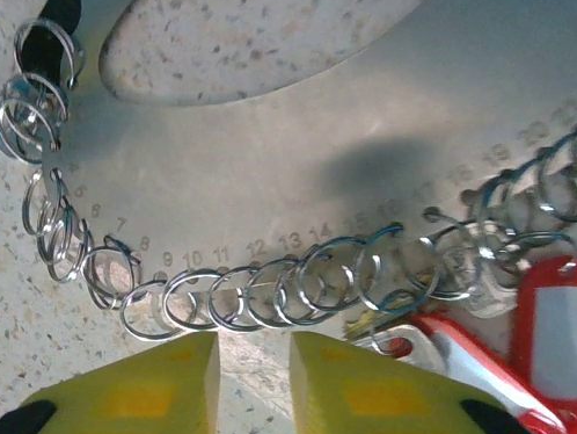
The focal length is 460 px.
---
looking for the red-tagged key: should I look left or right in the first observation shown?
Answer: right
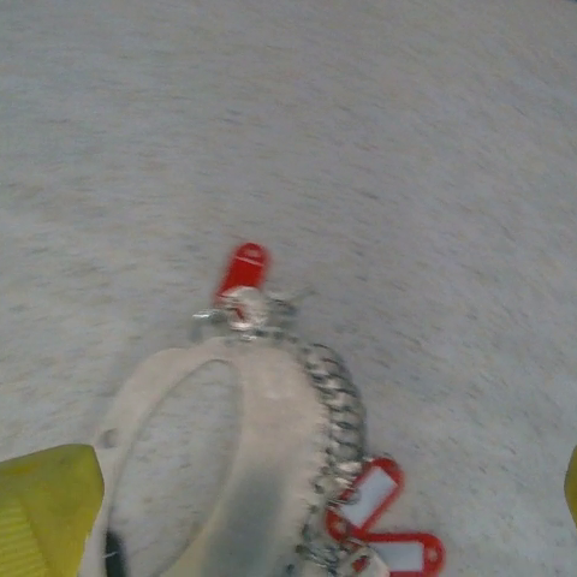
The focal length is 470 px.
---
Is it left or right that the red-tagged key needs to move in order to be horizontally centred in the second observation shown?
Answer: left
